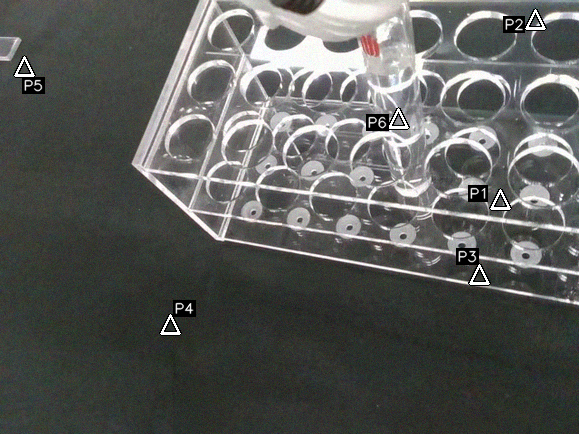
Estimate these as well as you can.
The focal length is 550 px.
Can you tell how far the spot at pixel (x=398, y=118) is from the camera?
Depth: 18.4 centimetres.
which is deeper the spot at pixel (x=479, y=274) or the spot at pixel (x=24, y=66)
The spot at pixel (x=24, y=66) is the more distant one.
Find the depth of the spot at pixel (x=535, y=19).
The depth is 18.6 centimetres.
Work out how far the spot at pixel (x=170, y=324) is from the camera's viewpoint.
Somewhere near 25.3 centimetres.
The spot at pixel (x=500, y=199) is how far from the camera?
I'd say 23.0 centimetres.
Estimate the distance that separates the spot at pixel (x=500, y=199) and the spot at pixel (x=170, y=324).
Just about 15.4 centimetres.
